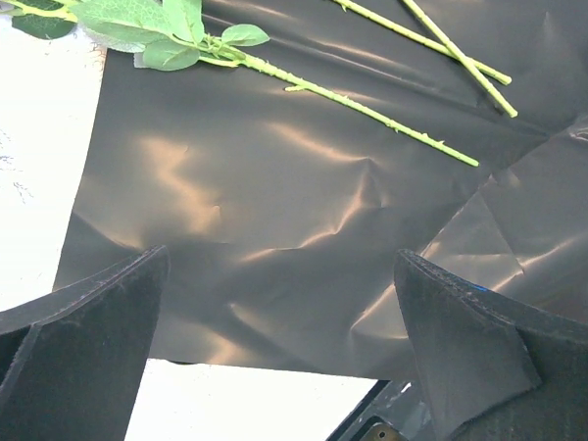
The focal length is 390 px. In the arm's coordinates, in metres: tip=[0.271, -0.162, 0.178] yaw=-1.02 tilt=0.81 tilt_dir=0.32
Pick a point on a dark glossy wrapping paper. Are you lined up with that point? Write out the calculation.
Dark glossy wrapping paper: pixel (283, 200)
Where the gripper would land, going straight down: (235, 213)
Offset right in the image ≈ 0.038 m
Offset up in the image ≈ 0.010 m
Image right, in the arm's axes = (cos(yaw), sin(yaw)) = (cos(-1.02), sin(-1.02)) = (0.523, -0.852)
Image up, in the arm's axes = (-sin(yaw), cos(yaw)) = (0.852, 0.523)
Move = offset right × image right + offset up × image up = 0.038 × (0.523, -0.852) + 0.010 × (0.852, 0.523) = (0.028, -0.027) m
New position = tip + move = (0.271, -0.162) + (0.028, -0.027) = (0.299, -0.189) m
Length of the move = √(0.028² + (-0.027)²) = 0.039 m
Lined up (within 0.02 m)? 0.039 ≥ 0.02, so no
